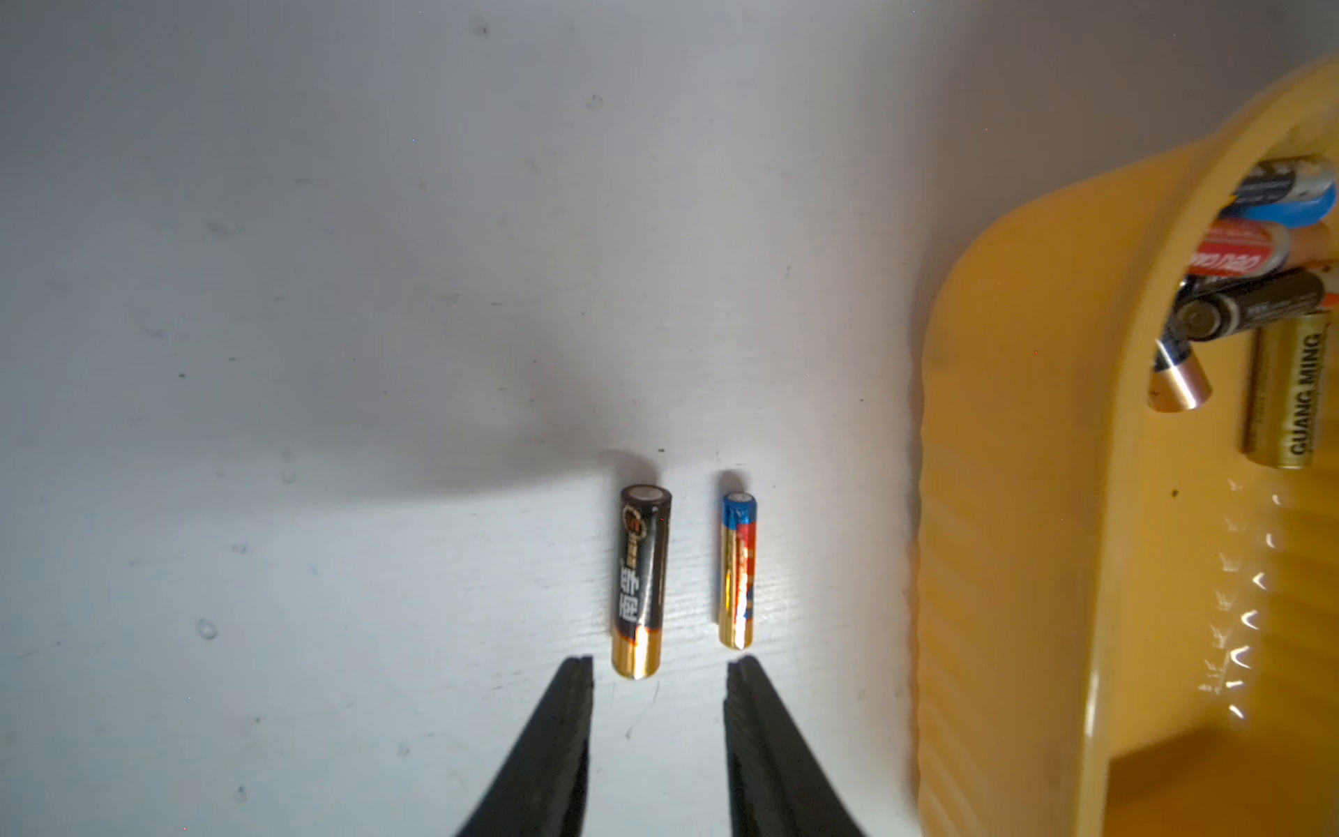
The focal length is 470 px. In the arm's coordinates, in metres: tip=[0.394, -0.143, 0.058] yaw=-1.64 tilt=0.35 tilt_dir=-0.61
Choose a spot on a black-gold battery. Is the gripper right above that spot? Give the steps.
Black-gold battery: pixel (642, 588)
Spot straight below the gripper: (643, 594)
Offset right in the picture ~ 0.000 m
Offset up in the picture ~ 0.001 m
Picture right, in the arm's axes = (cos(yaw), sin(yaw)) = (cos(-1.64), sin(-1.64)) = (-0.069, -0.998)
Picture up, in the arm's axes = (-sin(yaw), cos(yaw)) = (0.998, -0.069)
Move = offset right * picture right + offset up * picture up = 0.000 * (-0.069, -0.998) + 0.001 * (0.998, -0.069) = (0.001, 0.000) m
Target = tip + move = (0.394, -0.143) + (0.001, 0.000) = (0.395, -0.143) m
Length of the move = sqrt(0.001**2 + 0.000**2) = 0.001 m
Lined up (within 0.02 m)? 0.001 < 0.02, so yes
